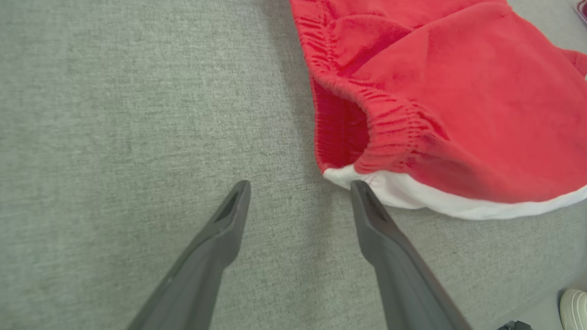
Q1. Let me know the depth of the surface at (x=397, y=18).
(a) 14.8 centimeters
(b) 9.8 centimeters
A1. (a) 14.8 centimeters

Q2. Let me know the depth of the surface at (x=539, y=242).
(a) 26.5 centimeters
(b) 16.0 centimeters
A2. (b) 16.0 centimeters

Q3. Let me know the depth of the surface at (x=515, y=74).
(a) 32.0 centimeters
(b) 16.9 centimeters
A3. (b) 16.9 centimeters

